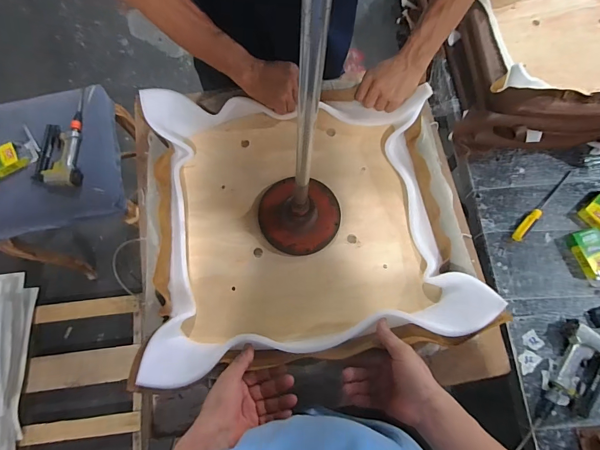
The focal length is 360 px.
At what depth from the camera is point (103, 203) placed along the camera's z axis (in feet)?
3.629

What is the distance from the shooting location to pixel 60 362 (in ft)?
5.110

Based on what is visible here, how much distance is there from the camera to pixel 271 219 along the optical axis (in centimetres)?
65.3

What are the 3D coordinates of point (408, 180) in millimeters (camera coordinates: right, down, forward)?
(200, -83, 674)

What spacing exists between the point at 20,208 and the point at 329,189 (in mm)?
982

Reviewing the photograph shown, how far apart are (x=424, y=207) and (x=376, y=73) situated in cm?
25.6

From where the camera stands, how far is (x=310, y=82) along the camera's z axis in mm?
309

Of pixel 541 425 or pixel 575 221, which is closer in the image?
pixel 541 425

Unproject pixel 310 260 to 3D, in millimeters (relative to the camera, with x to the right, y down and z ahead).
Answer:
(18, 62, 639)

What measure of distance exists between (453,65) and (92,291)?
1.725m

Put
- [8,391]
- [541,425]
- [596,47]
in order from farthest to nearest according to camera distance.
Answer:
[8,391], [596,47], [541,425]

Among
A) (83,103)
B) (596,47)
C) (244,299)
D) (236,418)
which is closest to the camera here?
(236,418)

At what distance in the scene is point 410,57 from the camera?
639mm

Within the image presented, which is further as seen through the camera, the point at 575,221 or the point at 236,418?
the point at 575,221

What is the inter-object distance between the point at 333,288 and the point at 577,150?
95.3 centimetres

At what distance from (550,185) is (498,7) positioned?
52.1cm

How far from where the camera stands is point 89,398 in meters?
1.586

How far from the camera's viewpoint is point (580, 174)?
1.080 m

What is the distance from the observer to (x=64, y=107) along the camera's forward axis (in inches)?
44.92

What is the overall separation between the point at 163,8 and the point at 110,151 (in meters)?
0.723

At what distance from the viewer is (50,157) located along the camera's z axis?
3.622ft

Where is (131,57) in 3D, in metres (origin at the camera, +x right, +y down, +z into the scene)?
(-0.952, -0.948, 2.062)

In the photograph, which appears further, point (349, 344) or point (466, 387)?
point (466, 387)
